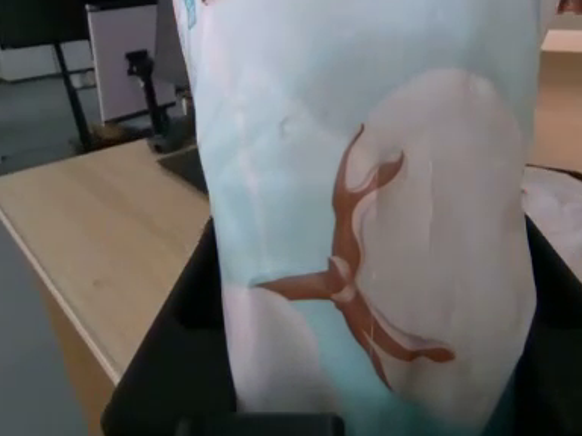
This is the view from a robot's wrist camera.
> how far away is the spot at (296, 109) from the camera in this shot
about 7.0 cm
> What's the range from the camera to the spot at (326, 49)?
about 6.8 cm
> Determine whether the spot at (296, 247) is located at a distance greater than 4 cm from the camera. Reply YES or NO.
YES
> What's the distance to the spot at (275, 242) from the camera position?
about 7.3 cm
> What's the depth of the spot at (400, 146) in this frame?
about 6.7 cm
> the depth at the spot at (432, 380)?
about 7.1 cm
